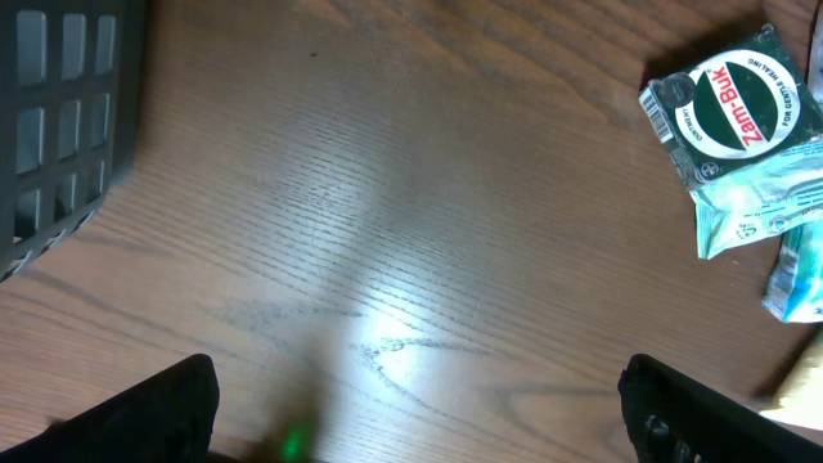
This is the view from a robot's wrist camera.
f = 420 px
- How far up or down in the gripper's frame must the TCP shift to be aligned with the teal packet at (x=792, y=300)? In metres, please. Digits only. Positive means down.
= 0.083
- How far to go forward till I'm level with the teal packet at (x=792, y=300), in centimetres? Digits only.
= 14.8
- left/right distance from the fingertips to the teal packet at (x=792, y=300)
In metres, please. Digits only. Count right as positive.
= 0.242
